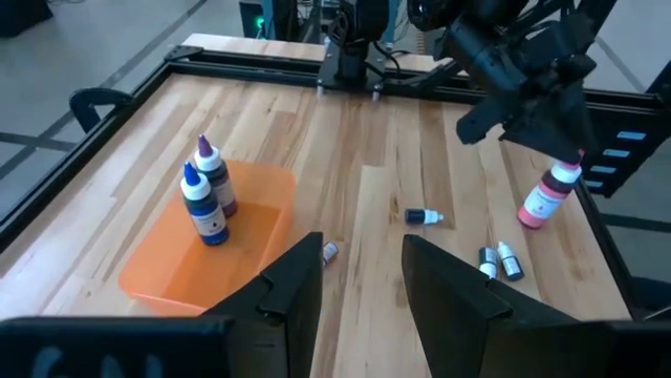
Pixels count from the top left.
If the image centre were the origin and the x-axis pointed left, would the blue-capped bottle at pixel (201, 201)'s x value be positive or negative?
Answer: Positive
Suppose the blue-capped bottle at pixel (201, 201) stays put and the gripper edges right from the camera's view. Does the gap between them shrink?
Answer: No
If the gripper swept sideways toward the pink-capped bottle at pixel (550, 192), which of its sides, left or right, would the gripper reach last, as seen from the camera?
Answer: Right
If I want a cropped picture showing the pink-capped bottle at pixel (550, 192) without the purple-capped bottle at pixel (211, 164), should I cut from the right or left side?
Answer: Left
